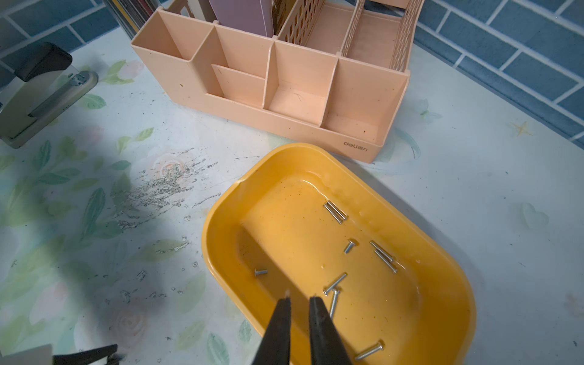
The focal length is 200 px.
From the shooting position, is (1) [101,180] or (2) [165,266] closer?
(2) [165,266]

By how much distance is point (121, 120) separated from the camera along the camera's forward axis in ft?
1.068

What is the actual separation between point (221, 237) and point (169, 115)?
0.223m

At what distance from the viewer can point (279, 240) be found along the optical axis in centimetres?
26.4

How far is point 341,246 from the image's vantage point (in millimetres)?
263

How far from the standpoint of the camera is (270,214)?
27.5 cm

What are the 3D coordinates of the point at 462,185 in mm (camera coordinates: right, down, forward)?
(245, -5, 299)

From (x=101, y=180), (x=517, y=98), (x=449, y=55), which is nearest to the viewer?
(x=101, y=180)

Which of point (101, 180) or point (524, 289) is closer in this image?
point (524, 289)

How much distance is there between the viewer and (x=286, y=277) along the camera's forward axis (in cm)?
24.9

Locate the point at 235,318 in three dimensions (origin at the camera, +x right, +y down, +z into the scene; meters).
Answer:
(-0.068, 0.138, 0.236)

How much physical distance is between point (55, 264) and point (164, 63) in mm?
267

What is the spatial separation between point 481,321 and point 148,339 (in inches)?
15.01

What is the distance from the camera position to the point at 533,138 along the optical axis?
1.082 ft

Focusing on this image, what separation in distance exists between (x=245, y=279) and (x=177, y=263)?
0.298 ft

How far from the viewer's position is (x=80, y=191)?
284mm

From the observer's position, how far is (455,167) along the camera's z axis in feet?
1.012
